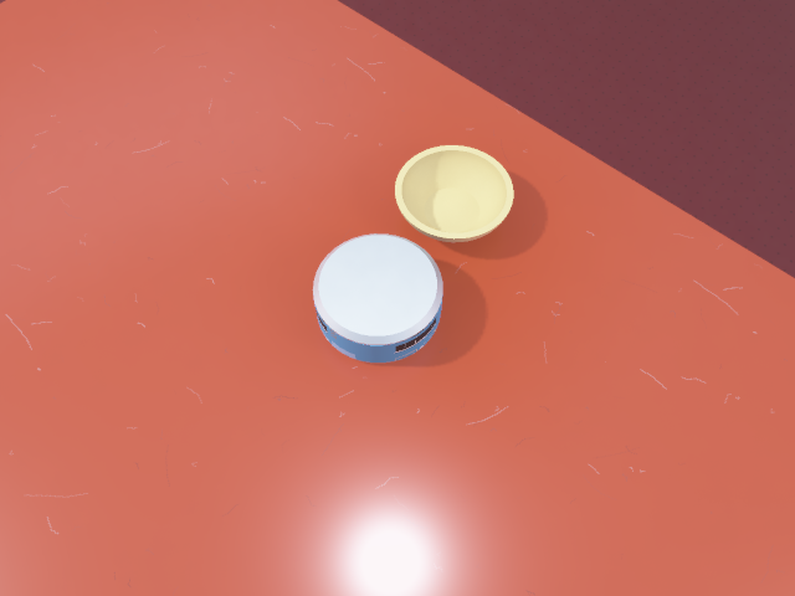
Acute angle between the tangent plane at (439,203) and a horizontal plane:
0°
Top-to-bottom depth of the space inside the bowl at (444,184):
2.3 cm
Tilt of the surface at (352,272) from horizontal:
0°
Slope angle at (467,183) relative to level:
42°
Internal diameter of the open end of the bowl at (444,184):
7.5 cm
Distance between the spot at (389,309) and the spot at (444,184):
13.5 cm
